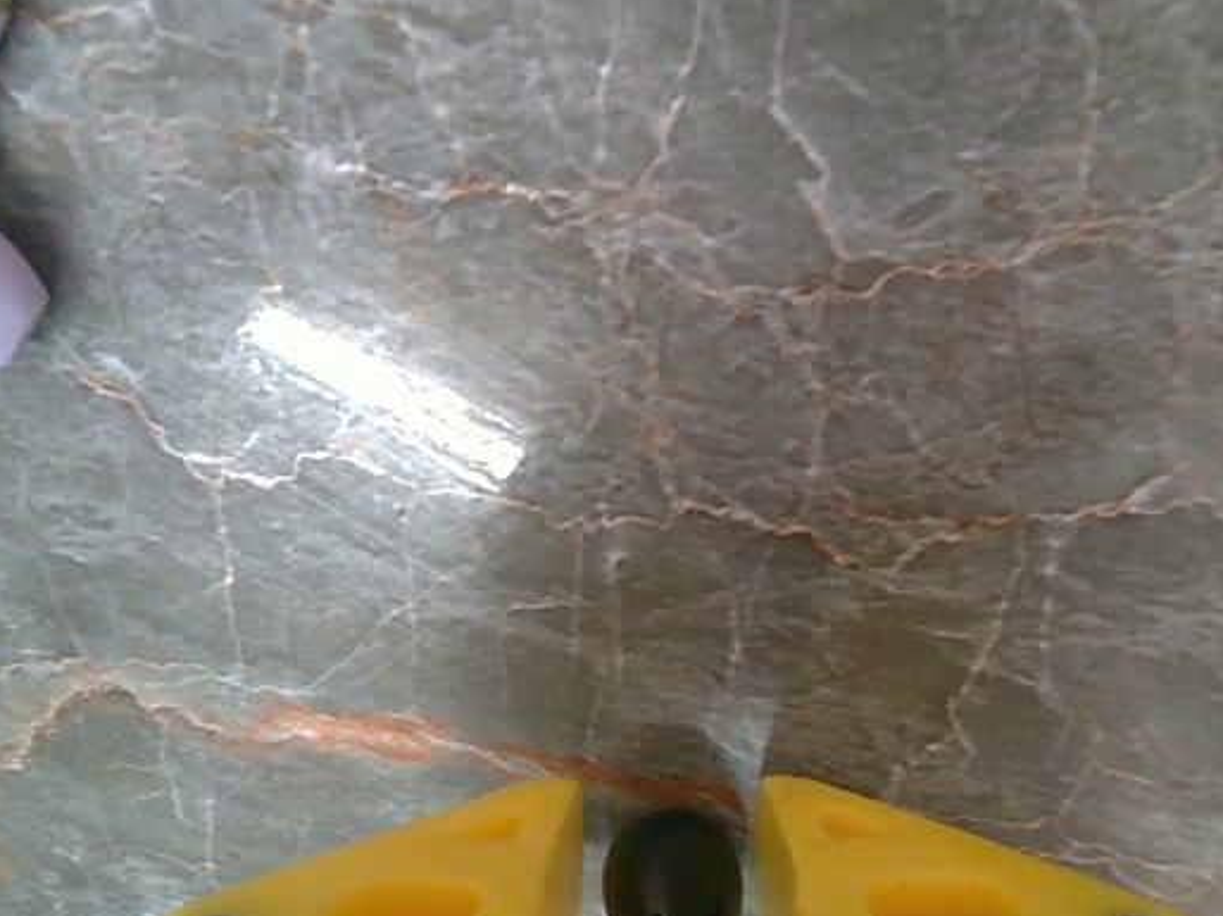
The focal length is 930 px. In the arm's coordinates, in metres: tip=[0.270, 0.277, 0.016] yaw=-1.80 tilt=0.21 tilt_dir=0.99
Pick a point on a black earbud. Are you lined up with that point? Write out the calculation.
Black earbud: pixel (672, 886)
Spot straight below the gripper: (672, 817)
Gap right in the image ≈ 0.001 m
Gap up in the image ≈ -0.001 m
Image right, in the arm's axes = (cos(yaw), sin(yaw)) = (cos(-1.80), sin(-1.80)) = (-0.227, -0.974)
Image up, in the arm's axes = (-sin(yaw), cos(yaw)) = (0.974, -0.227)
Move = gap right · image right + gap up · image up = 0.001 · (-0.227, -0.974) + (-0.001) · (0.974, -0.227) = (-0.001, -0.001) m
Goal = tip + move = (0.270, 0.277) + (-0.001, -0.001) = (0.269, 0.276) m
Length of the move = √((-0.001)² + (-0.001)²) = 0.001 m
Lined up (within 0.02 m)? 0.001 < 0.02, so yes
